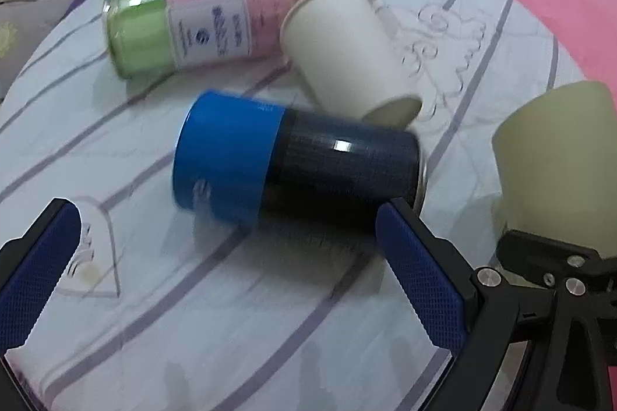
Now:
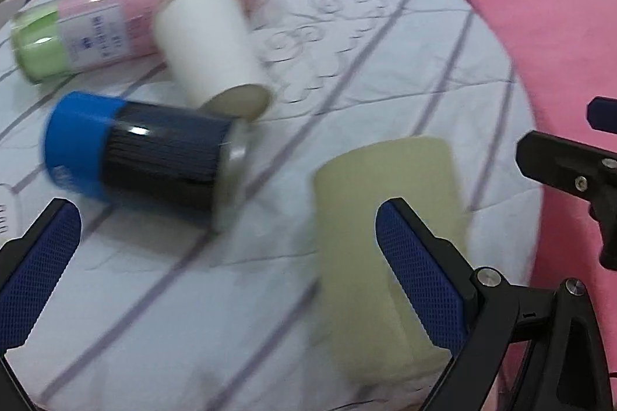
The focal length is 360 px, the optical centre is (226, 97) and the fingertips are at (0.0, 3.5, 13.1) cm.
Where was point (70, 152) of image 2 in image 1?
[221, 165]
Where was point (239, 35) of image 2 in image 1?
[385, 42]
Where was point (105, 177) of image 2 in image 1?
[267, 197]
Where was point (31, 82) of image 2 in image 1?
[120, 78]
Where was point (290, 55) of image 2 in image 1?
[414, 70]
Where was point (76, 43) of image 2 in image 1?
[189, 36]
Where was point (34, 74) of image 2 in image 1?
[128, 68]
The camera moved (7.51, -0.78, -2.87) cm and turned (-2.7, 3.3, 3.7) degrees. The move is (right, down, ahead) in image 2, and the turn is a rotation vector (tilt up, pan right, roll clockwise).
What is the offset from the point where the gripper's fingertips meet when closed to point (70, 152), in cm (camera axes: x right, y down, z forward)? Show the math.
Same point in image 1: (221, 165)
Lens distortion: too large to triangulate
Depth by eye ≈ 18.0 cm
Right of the camera ≈ -8.4 cm
Down from the camera ≈ 2.9 cm
From the fingertips = (right, down, depth) - fingertips = (-8.4, 2.9, 18.0) - (0.0, 3.5, 13.1) = (-8.4, -0.6, 4.9) cm
Would the fingertips close on that exact spot? no
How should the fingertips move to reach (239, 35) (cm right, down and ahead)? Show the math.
Same point in image 1: (385, 42)
Lens distortion: too large to triangulate
Depth by eye ≈ 23.1 cm
Right of the camera = (x - centre x) * depth / focal length = (239 - 226) * 23.1 / 360 = 0.8 cm
Down from the camera = (y - centre y) * depth / focal length = (35 - 97) * 23.1 / 360 = -4.0 cm
From the fingertips = (right, down, depth) - fingertips = (0.8, -4.0, 23.1) - (0.0, 3.5, 13.1) = (0.8, -7.5, 10.0) cm
Would the fingertips close on that exact spot? no
